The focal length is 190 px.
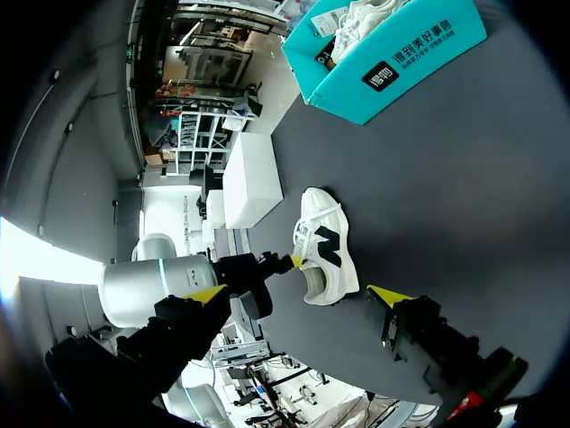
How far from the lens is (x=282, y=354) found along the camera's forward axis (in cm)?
170.7

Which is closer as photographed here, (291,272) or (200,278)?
(200,278)

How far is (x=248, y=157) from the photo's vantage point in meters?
0.680

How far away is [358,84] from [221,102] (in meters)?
3.450

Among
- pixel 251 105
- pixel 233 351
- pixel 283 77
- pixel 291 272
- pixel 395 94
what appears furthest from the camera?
pixel 251 105

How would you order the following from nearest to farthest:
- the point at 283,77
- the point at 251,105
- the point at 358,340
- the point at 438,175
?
the point at 438,175 < the point at 358,340 < the point at 283,77 < the point at 251,105

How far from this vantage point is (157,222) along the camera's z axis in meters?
4.195

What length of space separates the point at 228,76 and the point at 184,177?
312.1 cm

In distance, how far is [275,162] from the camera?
0.733 meters

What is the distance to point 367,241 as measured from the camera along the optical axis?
0.371 m

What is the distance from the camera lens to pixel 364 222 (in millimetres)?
380

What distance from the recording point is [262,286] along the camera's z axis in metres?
0.295

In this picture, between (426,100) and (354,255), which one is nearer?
(426,100)

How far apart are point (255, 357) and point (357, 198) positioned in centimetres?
242.4

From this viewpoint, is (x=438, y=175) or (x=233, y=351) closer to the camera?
(x=438, y=175)

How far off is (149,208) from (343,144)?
17.707ft

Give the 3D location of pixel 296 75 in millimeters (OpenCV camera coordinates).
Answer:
(19, -287, 314)

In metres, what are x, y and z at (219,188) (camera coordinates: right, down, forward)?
(-1.335, -0.513, 3.657)

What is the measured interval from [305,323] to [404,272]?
1.428 ft

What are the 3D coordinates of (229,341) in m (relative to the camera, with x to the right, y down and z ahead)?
(-1.400, 3.018, 3.660)

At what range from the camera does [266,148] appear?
2.433 feet

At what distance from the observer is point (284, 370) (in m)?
2.637

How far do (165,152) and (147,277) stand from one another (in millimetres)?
4839
